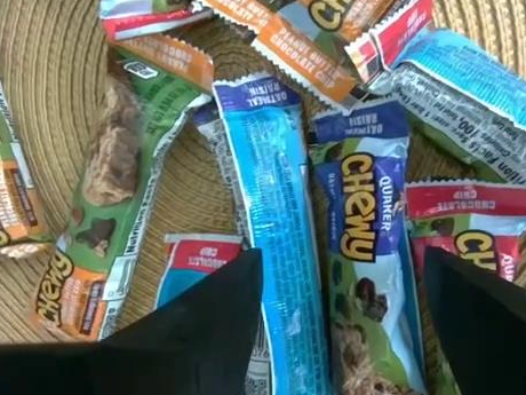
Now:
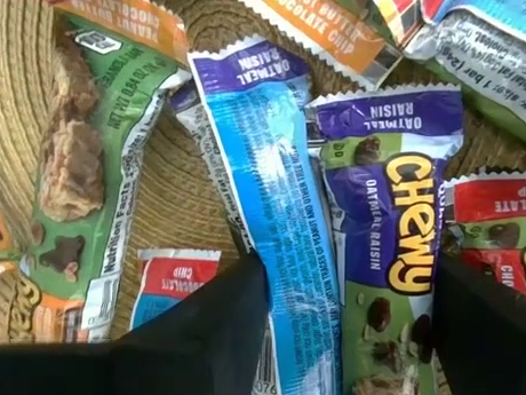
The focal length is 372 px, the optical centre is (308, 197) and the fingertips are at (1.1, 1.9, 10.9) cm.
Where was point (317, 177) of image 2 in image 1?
[303, 177]
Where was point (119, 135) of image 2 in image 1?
[153, 140]
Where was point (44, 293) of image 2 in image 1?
[76, 266]
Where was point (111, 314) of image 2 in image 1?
[126, 290]
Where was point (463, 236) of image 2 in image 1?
[414, 228]
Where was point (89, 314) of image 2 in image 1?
[110, 288]
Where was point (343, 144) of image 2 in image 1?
[322, 147]
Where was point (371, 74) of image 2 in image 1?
[346, 103]
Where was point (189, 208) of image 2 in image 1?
[197, 204]
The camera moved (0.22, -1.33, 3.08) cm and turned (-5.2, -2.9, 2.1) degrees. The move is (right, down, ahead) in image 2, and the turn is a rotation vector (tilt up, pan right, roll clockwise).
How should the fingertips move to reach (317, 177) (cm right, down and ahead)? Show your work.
Match in image 1: (303, 177)
Lens distortion: small
Corrected for the turn = (303, 177) rotated by (5.2, 2.9, -2.1) degrees = (321, 143)
Disparity in y = 143 - 177 = -34 px
Pixels from centre = 143 - 197 = -54 px
Depth = (focal length * move down - pixels from centre * move ahead) / disparity = (372 * (-1.33) - (-54) * 3.08) / (-34) = (-494.76 - (-166.32)) / (-34) = -328.44 / (-34) = 9.7 cm
Right of the camera = (x - centre x) * depth / focal length = (317 - 308) * 9.7 / 372 = 0.2 cm
Down from the camera = (y - centre y) * depth / focal length = (177 - 197) * 9.7 / 372 = -0.5 cm
From the fingertips = (right, down, depth) - fingertips = (0.2, -0.5, 9.7) - (1.1, 1.9, 10.9) = (-0.9, -2.4, -1.2) cm
Between the fingers? no
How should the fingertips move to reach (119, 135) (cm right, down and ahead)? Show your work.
Match in image 1: (153, 140)
Lens distortion: small
Corrected for the turn = (153, 140) rotated by (5.2, 2.9, -2.1) degrees = (170, 112)
Disparity in x = 170 - 119 = 51 px
Pixels from centre = 170 - 308 = -138 px
Depth = (focal length * move right - pixels from centre * move ahead) / disparity = (372 * 0.22 - (-138) * 3.08) / 51 = (81.84 - (-425.04)) / 51 = 506.88 / 51 = 9.9 cm
Right of the camera = (x - centre x) * depth / focal length = (119 - 308) * 9.9 / 372 = -5.0 cm
Down from the camera = (y - centre y) * depth / focal length = (135 - 197) * 9.9 / 372 = -1.7 cm
From the fingertips = (right, down, depth) - fingertips = (-5.0, -1.7, 9.9) - (1.1, 1.9, 10.9) = (-6.1, -3.6, -1.0) cm
Between the fingers? no
